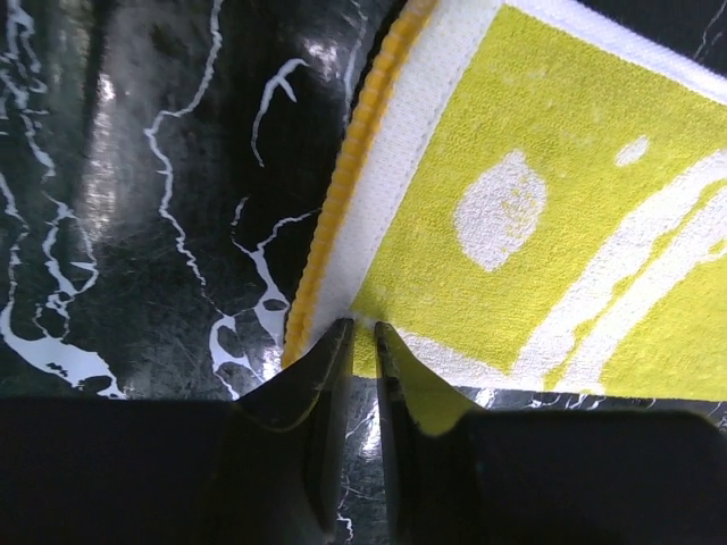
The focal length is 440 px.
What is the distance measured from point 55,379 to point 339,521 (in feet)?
0.496

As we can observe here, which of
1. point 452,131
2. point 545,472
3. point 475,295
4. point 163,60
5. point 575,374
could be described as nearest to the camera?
point 545,472

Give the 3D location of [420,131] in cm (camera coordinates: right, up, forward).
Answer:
(1.4, 3.8, 11.4)

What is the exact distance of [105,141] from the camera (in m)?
0.102

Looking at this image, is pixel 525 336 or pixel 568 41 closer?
pixel 568 41

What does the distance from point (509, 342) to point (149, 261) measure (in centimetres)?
12.6

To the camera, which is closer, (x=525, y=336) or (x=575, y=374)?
(x=525, y=336)

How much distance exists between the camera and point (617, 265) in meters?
0.159

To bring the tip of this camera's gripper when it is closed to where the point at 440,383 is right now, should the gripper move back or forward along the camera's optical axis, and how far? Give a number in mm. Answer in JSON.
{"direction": "back", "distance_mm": 57}

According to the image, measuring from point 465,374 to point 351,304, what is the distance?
0.200 feet

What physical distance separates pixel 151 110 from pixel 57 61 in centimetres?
1.9

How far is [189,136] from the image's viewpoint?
10.6 centimetres

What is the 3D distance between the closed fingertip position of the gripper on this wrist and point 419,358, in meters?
0.027

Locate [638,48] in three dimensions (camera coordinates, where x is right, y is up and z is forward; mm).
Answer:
(73, 61, 117)

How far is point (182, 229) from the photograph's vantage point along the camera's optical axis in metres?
0.118

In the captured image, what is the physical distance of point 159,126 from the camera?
0.339 feet

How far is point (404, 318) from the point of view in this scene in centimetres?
14.9

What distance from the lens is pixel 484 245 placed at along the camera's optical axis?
14.0cm

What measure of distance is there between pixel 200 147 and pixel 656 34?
0.419 ft

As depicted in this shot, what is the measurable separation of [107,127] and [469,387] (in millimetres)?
154

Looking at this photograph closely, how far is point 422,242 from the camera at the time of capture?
0.133 metres

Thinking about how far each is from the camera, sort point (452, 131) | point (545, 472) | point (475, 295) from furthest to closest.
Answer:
point (475, 295) → point (452, 131) → point (545, 472)

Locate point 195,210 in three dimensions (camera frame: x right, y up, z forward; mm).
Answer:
(-45, 17, 116)

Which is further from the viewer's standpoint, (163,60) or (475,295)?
(475,295)

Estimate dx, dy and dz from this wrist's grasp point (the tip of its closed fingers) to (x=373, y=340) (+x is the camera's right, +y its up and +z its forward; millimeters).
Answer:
(5, -2, 1)

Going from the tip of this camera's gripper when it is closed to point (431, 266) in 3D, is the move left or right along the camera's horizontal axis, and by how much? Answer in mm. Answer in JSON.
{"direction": "right", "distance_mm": 23}

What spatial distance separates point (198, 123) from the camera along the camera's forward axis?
105 mm
